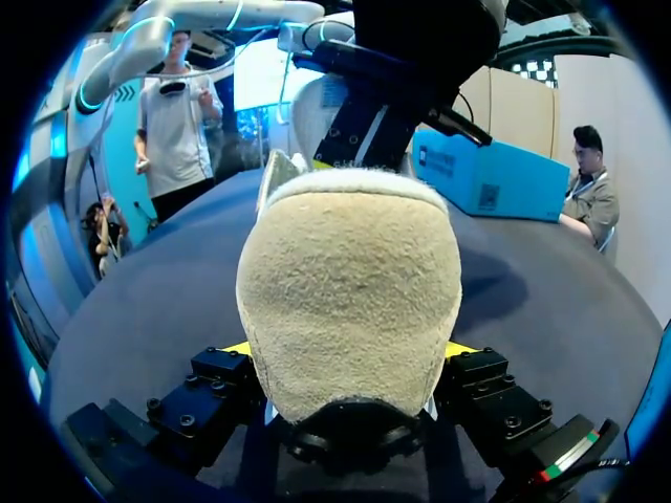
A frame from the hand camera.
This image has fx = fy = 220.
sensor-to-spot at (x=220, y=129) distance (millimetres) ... 1527
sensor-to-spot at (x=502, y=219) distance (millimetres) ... 337
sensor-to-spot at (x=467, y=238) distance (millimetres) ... 272
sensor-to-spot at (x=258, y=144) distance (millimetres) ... 1813
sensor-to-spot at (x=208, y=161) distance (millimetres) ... 928
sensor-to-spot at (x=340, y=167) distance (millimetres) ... 112
